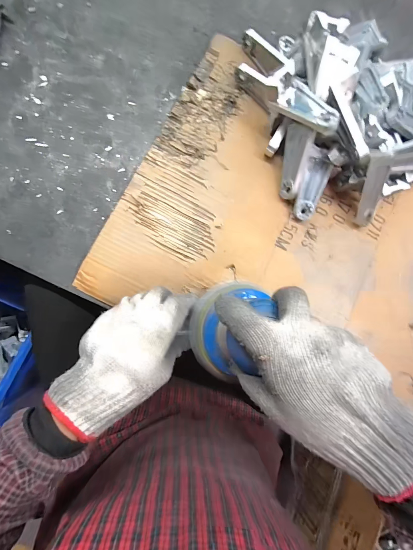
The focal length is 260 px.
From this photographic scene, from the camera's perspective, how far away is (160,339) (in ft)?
0.812

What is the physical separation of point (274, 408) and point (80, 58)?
495 mm

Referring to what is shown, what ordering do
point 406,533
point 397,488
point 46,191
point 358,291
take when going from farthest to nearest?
point 358,291, point 46,191, point 406,533, point 397,488

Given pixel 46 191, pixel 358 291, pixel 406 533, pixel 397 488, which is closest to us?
pixel 397 488

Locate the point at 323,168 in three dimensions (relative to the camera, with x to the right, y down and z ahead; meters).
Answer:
(0.155, -0.141, 0.342)

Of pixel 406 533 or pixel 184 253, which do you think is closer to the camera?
pixel 406 533

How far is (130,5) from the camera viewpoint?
0.374 meters

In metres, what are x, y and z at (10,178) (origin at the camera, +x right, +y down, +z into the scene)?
(-0.250, -0.124, 0.331)

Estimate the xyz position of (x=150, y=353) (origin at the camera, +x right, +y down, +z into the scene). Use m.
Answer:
(-0.053, 0.074, 0.244)

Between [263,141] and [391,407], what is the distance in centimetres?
34.2

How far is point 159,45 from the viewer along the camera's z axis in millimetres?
374

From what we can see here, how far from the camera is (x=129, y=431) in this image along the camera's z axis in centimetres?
37.8

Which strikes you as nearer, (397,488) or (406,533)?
(397,488)

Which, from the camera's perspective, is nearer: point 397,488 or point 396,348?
point 397,488

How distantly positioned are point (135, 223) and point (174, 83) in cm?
21.7

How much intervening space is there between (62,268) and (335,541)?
0.846 m

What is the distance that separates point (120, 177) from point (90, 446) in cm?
31.3

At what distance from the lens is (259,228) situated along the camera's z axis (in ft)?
1.182

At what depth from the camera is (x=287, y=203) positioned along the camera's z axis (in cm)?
36.8

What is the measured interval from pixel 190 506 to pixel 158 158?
0.382 meters

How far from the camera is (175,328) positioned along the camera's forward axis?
0.265 m

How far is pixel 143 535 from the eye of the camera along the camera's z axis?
19.5 centimetres

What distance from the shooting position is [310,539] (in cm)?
64.2
